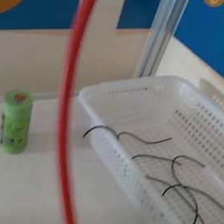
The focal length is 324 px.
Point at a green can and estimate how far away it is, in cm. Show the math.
Pixel: (16, 121)
Edge pixels: (1, 120), (29, 123)
Span in the image = √((29 - 1)² + (123 - 120)²) = 28 px
Real span ≈ 4.7 cm
Depth = focal length · real span / span in the image = 324 · 4.7 / 28 = 54.4 cm
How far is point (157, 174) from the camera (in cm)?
59.2
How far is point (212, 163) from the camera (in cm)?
62.2
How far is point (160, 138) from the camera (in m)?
0.67
